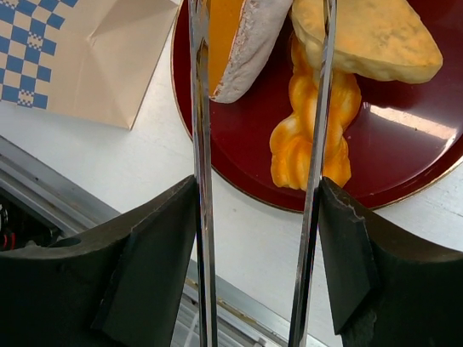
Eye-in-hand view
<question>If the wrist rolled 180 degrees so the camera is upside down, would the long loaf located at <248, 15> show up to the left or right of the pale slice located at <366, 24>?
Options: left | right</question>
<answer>right</answer>
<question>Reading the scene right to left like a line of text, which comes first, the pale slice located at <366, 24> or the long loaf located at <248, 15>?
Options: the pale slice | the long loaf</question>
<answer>the pale slice</answer>
